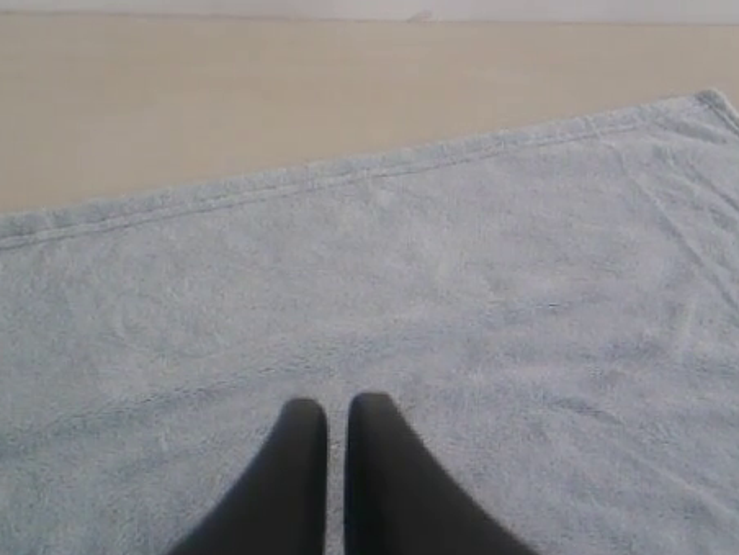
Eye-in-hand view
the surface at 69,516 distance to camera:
35.3 cm.
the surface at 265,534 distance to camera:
7.7 cm.
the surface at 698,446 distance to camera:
46.3 cm.
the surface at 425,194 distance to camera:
55.3 cm.
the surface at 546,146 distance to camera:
62.1 cm.
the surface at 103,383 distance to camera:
40.0 cm.
